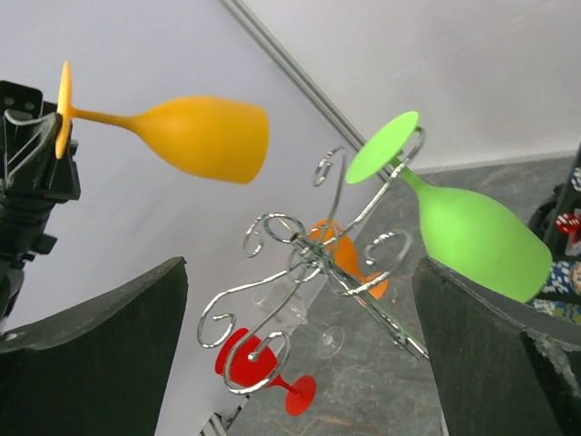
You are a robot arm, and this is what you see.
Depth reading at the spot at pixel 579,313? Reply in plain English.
About 0.378 m from the camera.
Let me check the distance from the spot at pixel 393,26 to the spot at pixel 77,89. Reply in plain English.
They're about 0.589 m apart.
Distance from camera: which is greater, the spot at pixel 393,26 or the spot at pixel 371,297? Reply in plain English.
I think the spot at pixel 393,26.
